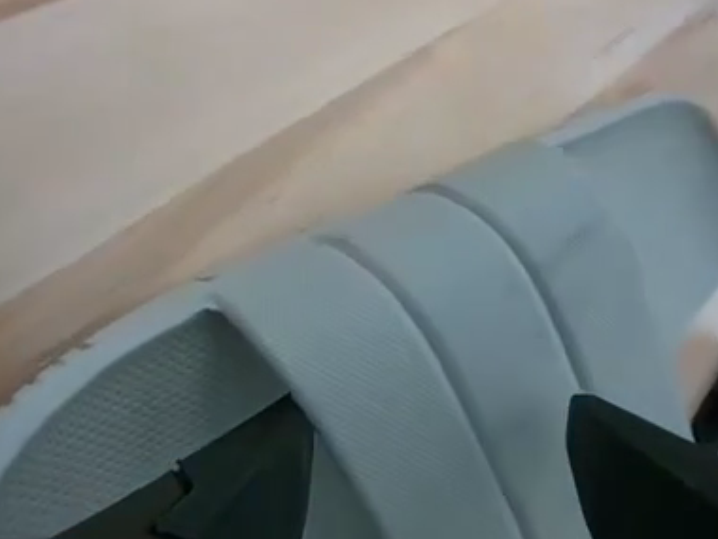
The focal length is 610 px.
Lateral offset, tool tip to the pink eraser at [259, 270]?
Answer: No pink eraser in view, so I can't say.
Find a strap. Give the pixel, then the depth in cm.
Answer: [420, 401], 10.7 cm
